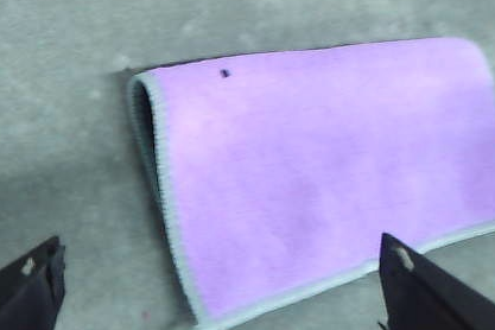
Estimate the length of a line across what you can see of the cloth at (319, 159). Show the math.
Actual span ≈ 12.4 cm
Edges: (280, 53), (362, 273)
Apparent span = √((362 − 280)² + (273 − 53)²) = 235 px
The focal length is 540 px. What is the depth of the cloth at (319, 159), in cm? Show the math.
Distance from the camera = focal length × actual span / apparent span = 540 × 12.4 / 235 = 28.5 cm
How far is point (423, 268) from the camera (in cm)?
11.0
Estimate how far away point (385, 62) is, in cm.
33.2
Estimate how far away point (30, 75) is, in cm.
24.1
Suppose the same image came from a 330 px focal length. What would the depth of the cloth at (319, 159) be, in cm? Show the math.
Distance from the camera = focal length × actual span / apparent span = 330 × 12.4 / 235 = 17.4 cm
